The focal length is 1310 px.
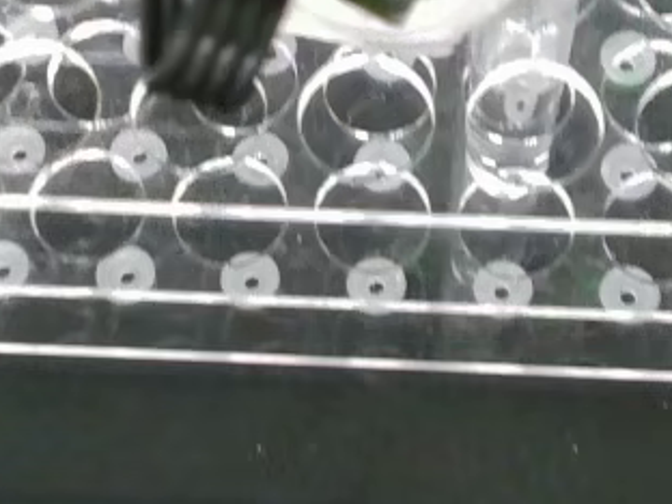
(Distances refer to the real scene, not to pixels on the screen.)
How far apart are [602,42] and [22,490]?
0.142 metres

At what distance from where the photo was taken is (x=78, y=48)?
10.70 inches

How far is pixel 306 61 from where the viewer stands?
269 millimetres

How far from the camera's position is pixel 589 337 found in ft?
0.806

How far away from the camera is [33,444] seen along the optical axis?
24.4 centimetres

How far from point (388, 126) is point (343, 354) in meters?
0.048

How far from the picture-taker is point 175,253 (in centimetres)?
25.4

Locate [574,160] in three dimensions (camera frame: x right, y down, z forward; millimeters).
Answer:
(47, -18, 258)

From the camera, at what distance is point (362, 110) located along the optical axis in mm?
264

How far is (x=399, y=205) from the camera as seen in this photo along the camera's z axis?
25.7 cm

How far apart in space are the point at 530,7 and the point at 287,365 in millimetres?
86

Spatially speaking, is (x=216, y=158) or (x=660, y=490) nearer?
(x=660, y=490)

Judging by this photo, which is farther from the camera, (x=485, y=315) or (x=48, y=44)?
(x=48, y=44)

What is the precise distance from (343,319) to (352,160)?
3.3cm

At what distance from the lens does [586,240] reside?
0.252 m

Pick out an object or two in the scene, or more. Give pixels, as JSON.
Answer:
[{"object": "clear plastic test tube rack", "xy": [322, 233]}]

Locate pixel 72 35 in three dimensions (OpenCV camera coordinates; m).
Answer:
(-0.053, -0.044, 0.273)
